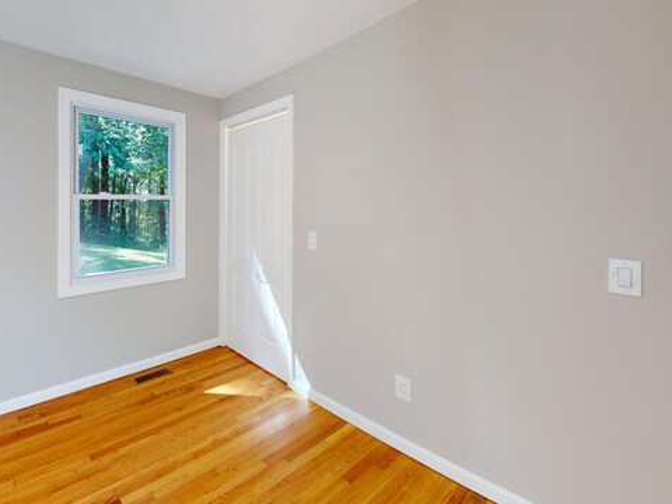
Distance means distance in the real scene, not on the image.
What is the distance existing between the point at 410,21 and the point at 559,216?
4.05 feet

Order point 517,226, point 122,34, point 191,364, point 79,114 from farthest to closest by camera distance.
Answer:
point 191,364 → point 79,114 → point 122,34 → point 517,226

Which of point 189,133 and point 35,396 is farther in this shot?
point 189,133

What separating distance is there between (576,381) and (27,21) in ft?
10.8

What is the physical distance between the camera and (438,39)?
1809 millimetres

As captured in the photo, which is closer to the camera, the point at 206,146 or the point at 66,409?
the point at 66,409

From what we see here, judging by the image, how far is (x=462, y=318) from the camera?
1794 millimetres

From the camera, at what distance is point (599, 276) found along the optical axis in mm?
1451

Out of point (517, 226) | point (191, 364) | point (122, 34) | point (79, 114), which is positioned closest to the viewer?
point (517, 226)

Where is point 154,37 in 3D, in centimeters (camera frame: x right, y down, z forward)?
(-114, -134, 207)

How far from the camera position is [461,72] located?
1.74m

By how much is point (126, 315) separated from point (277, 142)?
187 cm

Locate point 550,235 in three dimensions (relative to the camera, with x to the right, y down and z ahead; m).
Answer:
(0.85, -0.07, 1.54)

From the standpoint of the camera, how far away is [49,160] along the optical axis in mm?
2220

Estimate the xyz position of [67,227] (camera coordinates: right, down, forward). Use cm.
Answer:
(-194, -18, 233)

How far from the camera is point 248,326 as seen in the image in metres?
3.11

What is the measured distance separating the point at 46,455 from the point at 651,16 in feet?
10.8

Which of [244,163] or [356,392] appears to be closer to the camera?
[356,392]

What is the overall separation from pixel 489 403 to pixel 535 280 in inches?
24.2

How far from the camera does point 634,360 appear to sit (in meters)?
1.39

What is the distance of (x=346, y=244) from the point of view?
2278 mm

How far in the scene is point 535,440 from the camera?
5.31ft

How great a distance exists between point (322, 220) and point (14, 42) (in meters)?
2.29
